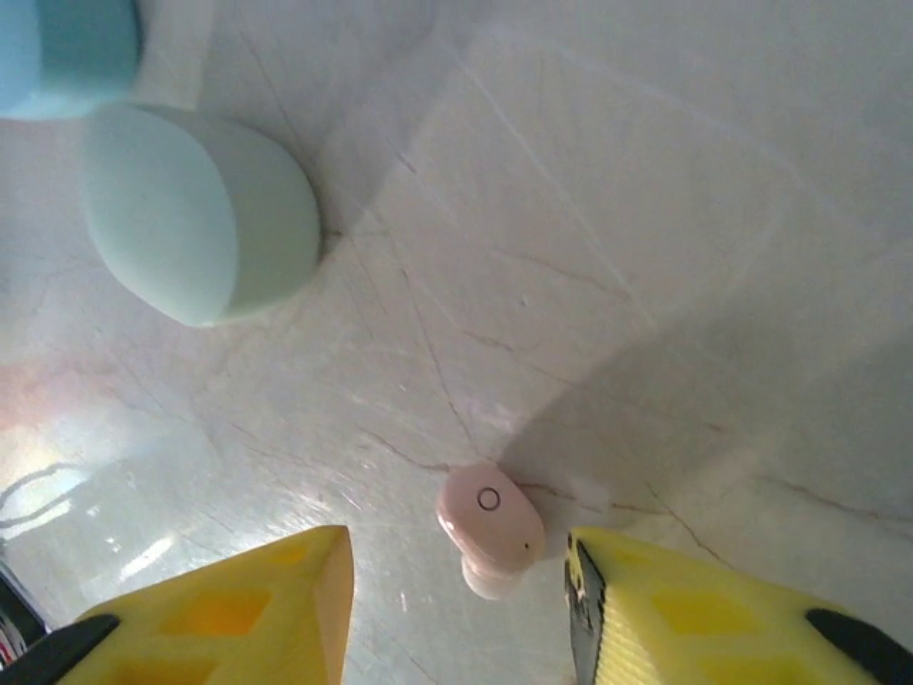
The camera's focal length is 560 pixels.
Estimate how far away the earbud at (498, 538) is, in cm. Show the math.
True size: about 2.2 cm
Edge pixels: (466, 467), (518, 582)
Size in pixels = sqrt((518 - 466)^2 + (582 - 467)^2) = 126 px
Depth = focal length * true size / size in pixels = 560 * 2.2 / 126 = 9.8 cm
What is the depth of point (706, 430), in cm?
8.4
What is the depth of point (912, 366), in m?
0.068
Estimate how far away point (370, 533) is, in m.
0.138
